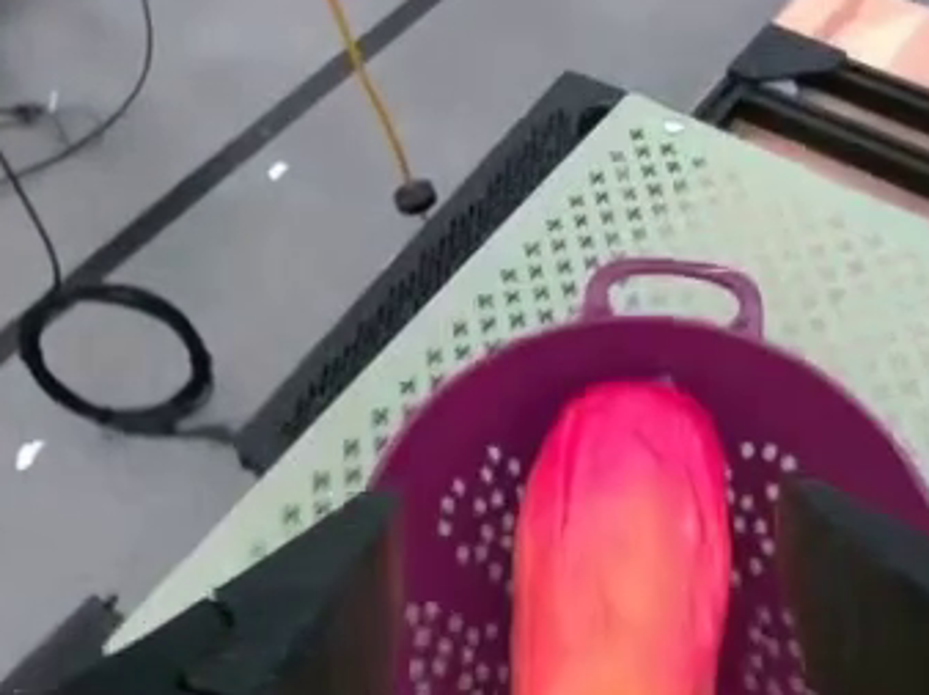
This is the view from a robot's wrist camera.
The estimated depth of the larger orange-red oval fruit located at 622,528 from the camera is 23 cm.
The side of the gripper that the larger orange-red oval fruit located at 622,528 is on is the right.
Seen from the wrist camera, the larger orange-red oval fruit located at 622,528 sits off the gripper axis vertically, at 6 cm down.
